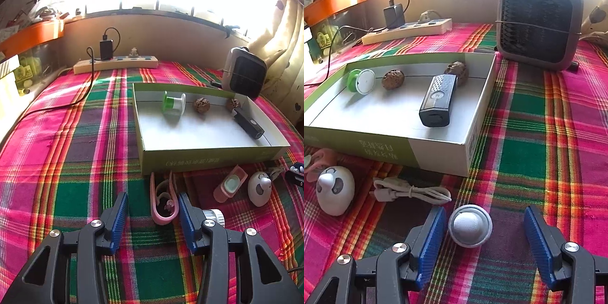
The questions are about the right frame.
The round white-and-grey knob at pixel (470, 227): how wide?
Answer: 2.5 centimetres
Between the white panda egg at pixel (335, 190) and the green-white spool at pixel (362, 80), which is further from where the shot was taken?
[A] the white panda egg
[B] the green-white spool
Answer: [B]
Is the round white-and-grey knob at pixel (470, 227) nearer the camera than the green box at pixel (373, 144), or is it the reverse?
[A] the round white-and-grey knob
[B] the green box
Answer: [A]
